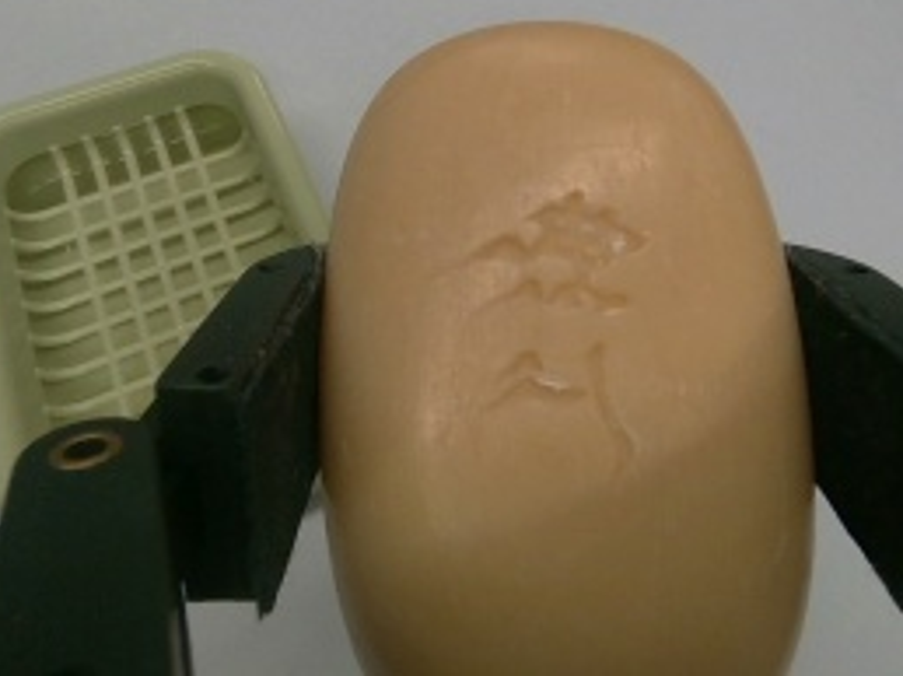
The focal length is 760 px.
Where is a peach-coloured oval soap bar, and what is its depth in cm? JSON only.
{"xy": [568, 467], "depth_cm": 7.2}
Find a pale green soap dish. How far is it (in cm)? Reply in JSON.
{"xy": [131, 183], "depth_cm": 21.0}
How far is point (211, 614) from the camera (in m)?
0.173
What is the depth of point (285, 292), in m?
0.085
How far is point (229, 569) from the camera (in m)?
0.070
